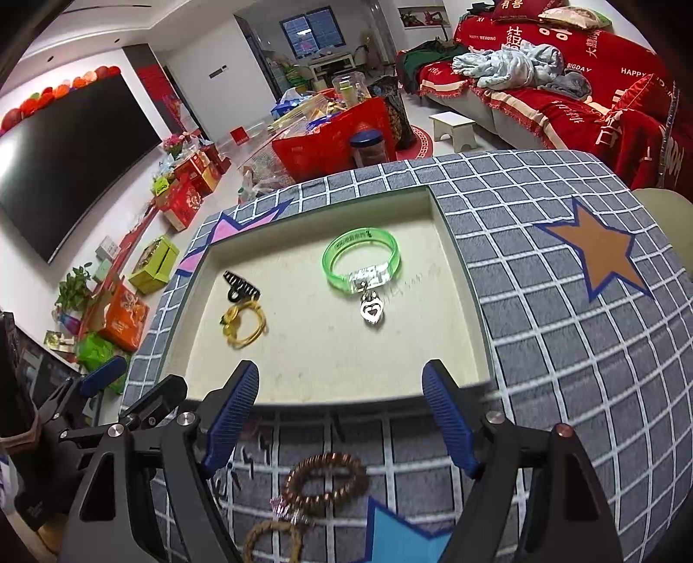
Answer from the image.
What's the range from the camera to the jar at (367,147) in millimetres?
606 mm

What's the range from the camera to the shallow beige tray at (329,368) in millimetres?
204 mm

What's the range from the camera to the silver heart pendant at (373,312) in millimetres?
217 mm

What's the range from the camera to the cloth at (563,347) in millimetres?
148 mm

